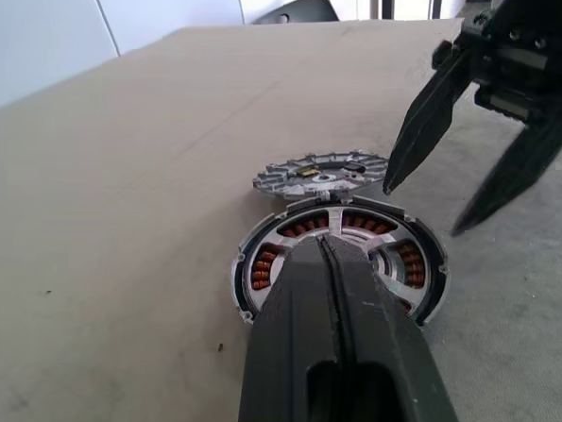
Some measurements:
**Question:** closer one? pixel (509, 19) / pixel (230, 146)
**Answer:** pixel (509, 19)

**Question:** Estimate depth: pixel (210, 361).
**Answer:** 0.164m

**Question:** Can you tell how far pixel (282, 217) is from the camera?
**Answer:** 0.187m

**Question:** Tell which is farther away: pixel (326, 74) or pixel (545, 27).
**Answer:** pixel (326, 74)

